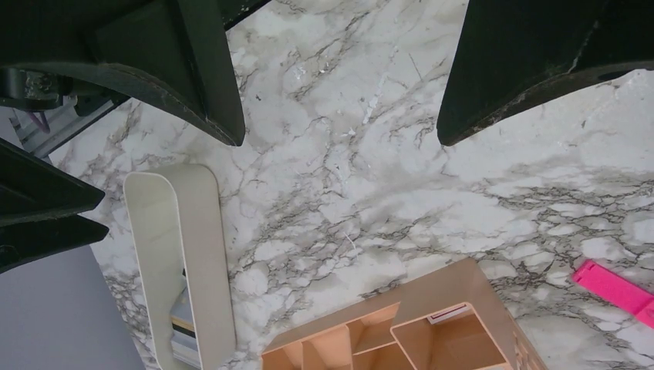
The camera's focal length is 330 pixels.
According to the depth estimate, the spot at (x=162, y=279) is 20.4 in from the camera.
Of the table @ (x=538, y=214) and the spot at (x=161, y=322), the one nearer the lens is the table @ (x=538, y=214).
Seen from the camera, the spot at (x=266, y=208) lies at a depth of 18.1 in.
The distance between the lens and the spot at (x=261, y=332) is 20.7 in.
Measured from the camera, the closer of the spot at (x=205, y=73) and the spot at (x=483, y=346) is the spot at (x=205, y=73).
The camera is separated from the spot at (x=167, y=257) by 20.6 in.
